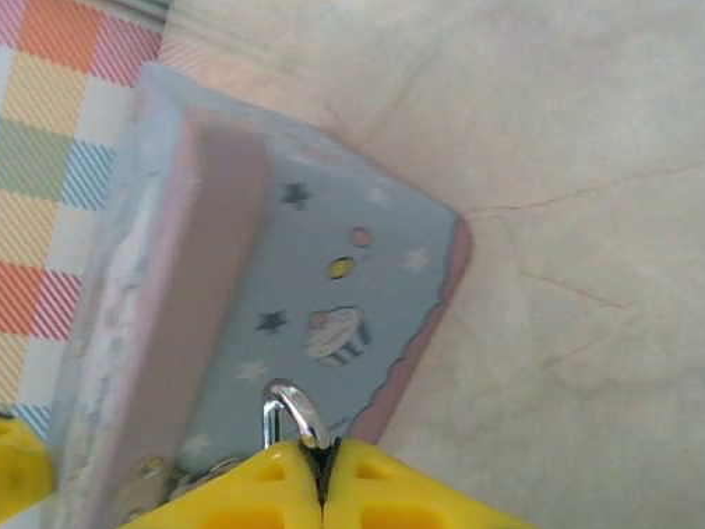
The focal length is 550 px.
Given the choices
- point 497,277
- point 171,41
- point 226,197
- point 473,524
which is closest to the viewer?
point 473,524

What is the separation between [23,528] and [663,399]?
31.97 inches

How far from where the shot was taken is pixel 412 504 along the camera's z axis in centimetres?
7.2

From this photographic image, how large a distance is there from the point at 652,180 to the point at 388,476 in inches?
2.97

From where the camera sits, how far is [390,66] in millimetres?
197

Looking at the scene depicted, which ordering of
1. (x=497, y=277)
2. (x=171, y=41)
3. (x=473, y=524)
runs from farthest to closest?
1. (x=171, y=41)
2. (x=497, y=277)
3. (x=473, y=524)

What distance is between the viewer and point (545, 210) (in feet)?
0.418

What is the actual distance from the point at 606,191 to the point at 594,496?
5.9 centimetres

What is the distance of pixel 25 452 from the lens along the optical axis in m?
0.187

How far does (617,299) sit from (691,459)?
0.099ft

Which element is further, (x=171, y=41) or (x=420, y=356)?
(x=171, y=41)

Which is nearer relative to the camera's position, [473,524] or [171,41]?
[473,524]

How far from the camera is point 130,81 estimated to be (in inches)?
28.66

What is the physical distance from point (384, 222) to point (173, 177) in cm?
4.8

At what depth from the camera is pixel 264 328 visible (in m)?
0.124

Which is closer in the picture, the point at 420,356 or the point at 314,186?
the point at 314,186

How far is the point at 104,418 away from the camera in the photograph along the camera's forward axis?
12.7 centimetres

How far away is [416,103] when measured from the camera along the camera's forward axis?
179 millimetres

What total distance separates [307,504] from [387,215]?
0.244 feet

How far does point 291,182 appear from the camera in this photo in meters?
0.115

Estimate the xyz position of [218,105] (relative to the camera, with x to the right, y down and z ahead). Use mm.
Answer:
(-33, -40, 135)

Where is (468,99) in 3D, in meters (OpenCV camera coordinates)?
(0.033, -0.047, 0.158)

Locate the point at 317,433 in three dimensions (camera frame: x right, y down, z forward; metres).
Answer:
(-0.006, 0.028, 0.090)
